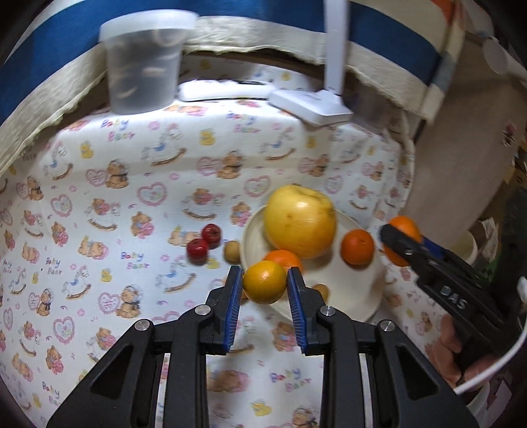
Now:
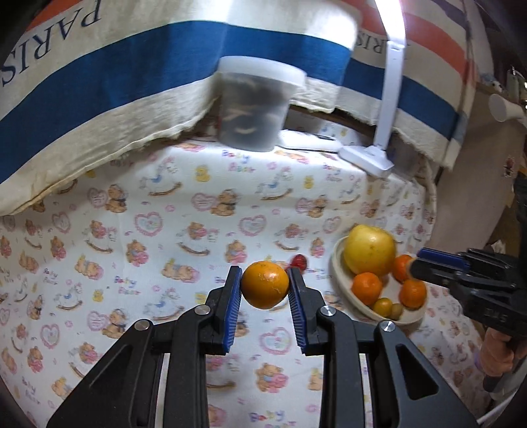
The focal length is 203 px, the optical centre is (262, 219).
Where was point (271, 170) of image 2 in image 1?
[154, 130]
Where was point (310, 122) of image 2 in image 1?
[236, 67]
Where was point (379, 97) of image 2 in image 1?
[322, 30]
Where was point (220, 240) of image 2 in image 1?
[124, 213]
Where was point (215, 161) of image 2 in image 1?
[95, 134]
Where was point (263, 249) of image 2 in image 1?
[171, 219]
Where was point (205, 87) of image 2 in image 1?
[82, 64]
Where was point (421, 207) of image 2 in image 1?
[395, 167]
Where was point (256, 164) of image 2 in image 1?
[135, 128]
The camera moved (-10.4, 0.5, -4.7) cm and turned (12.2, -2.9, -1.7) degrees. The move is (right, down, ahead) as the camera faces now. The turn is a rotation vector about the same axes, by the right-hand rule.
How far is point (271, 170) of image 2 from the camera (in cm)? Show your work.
Same point in image 1: (154, 130)
Lens distortion: too large to triangulate
Depth ≈ 22.8 cm
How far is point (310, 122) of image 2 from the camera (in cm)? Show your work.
Same point in image 1: (236, 67)
Lens distortion: too large to triangulate
Depth ≈ 32.9 cm
